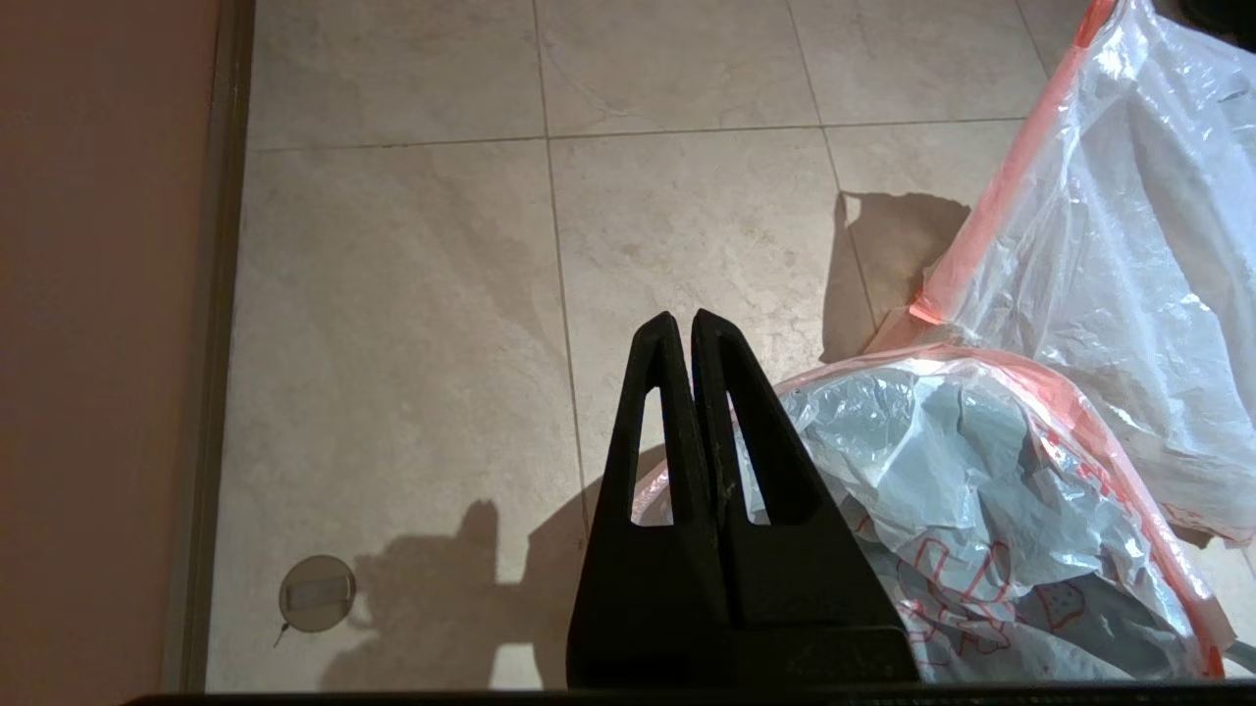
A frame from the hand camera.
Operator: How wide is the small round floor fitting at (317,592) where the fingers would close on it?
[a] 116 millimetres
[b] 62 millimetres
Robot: [b]
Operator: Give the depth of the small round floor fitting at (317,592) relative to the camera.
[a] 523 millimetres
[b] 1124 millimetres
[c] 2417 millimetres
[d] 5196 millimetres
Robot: [a]
